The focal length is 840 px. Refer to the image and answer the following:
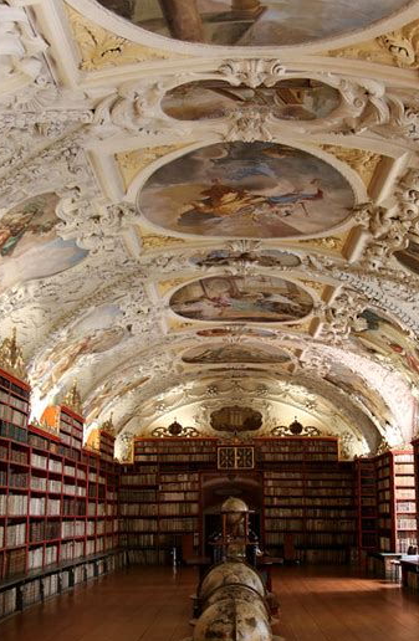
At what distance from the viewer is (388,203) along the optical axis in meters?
10.9

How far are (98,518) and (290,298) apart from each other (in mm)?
10178

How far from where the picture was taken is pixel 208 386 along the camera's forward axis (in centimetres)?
2781

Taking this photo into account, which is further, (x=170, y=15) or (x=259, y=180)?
(x=259, y=180)

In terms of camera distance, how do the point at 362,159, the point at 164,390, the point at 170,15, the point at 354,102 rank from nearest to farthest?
the point at 170,15
the point at 354,102
the point at 362,159
the point at 164,390

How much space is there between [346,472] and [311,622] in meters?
15.3

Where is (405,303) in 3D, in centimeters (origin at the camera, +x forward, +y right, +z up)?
(1468, 345, 30)

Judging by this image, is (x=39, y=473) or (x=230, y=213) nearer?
(x=230, y=213)

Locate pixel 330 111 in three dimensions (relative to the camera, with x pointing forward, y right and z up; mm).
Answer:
(8995, 1291, 2242)

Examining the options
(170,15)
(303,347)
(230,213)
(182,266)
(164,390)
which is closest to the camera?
(170,15)

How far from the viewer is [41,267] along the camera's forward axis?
12352 mm

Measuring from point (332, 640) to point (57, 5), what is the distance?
8284 mm

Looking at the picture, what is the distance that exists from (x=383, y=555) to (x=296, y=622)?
346 inches

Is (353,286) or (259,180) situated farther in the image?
(353,286)

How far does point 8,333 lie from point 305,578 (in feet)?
35.5

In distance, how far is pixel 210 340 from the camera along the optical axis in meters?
21.2

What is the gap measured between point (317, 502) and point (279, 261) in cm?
1481

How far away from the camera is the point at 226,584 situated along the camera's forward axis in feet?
23.3

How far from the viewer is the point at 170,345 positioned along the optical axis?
2095cm

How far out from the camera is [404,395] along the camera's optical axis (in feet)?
70.1

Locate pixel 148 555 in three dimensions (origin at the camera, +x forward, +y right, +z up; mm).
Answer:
(27012, -1953, -7563)

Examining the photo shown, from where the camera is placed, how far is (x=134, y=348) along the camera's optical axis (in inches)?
788

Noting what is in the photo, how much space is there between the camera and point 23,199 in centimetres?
984
